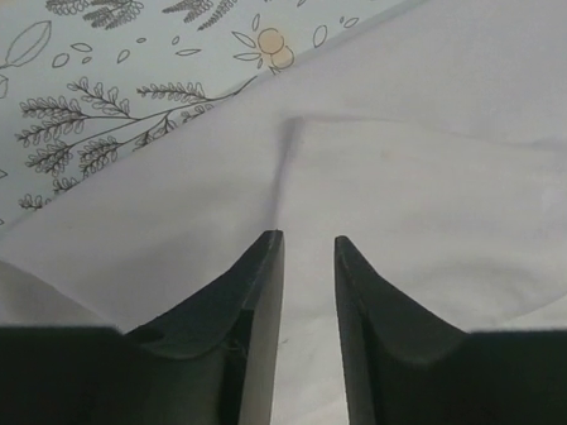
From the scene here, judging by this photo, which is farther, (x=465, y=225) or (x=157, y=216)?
(x=465, y=225)

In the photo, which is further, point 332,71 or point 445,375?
point 332,71

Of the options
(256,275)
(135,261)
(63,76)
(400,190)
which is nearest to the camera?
(256,275)

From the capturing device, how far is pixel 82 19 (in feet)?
0.584

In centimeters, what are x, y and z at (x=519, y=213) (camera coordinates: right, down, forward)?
(12.3, 0.0, 25.1)

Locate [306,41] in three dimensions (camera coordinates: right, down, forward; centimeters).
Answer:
(0.9, -7.1, 20.1)

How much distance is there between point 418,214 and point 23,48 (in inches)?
6.93

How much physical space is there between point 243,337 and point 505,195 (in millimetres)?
208

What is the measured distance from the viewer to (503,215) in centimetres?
24.8

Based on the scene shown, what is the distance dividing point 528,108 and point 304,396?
177 millimetres

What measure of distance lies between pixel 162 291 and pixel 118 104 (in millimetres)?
76

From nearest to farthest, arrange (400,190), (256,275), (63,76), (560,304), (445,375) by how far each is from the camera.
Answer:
1. (445,375)
2. (256,275)
3. (63,76)
4. (400,190)
5. (560,304)

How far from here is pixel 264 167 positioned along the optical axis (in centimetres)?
20.8

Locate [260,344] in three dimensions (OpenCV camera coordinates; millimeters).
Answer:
(-4, 26, 98)

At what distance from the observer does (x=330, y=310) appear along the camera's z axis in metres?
0.230

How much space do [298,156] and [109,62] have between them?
0.082 metres

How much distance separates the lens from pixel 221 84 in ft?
0.642

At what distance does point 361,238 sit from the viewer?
0.744 feet

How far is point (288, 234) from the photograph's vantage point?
216 mm

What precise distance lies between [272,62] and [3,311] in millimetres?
140

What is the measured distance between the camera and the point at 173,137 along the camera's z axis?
19.5cm

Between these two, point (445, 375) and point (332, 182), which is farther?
point (332, 182)

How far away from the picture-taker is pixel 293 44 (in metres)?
0.200
